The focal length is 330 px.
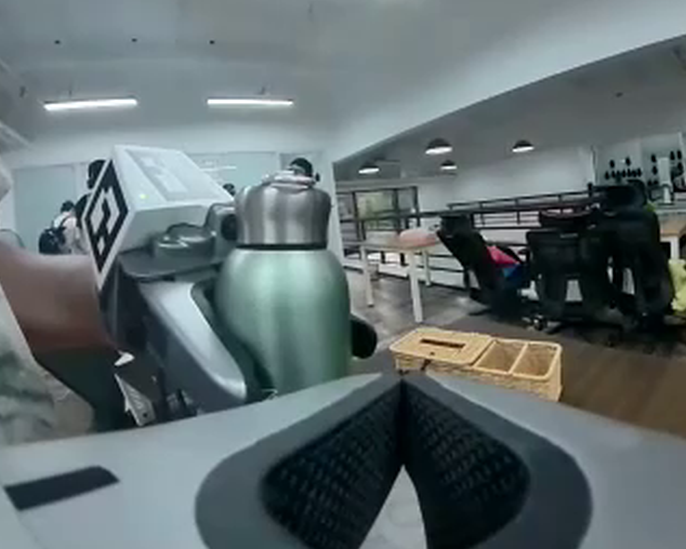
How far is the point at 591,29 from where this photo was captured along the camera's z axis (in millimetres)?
1656

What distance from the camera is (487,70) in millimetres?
2673

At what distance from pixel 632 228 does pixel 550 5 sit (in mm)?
2177

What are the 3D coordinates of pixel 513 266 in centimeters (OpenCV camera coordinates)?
(127.1, -2.8, 225.5)

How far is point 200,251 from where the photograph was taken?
7.66 inches

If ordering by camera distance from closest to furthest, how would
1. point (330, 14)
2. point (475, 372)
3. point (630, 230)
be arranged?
1. point (475, 372)
2. point (630, 230)
3. point (330, 14)

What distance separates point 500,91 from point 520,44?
50.7 cm

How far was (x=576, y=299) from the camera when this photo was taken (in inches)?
68.37

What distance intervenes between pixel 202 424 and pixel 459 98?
3852 millimetres

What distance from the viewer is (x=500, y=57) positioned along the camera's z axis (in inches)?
98.03

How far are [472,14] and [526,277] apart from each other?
273.7 centimetres

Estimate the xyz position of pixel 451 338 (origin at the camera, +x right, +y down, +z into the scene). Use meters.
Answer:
(0.216, 0.135, 0.649)

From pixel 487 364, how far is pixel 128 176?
0.623m

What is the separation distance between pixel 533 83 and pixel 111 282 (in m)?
3.307

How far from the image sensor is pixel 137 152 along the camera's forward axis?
200 mm

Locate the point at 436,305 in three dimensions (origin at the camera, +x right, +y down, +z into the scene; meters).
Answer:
(0.938, 0.337, 3.286)

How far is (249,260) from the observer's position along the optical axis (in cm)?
15.6

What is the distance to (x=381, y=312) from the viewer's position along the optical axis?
133.67 inches

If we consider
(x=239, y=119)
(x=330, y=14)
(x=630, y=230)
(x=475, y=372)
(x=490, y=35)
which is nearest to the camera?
(x=475, y=372)

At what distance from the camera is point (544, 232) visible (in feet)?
5.389

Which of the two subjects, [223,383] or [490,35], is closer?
[223,383]

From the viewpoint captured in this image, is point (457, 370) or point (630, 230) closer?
point (457, 370)

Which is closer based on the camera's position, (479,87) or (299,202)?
(299,202)
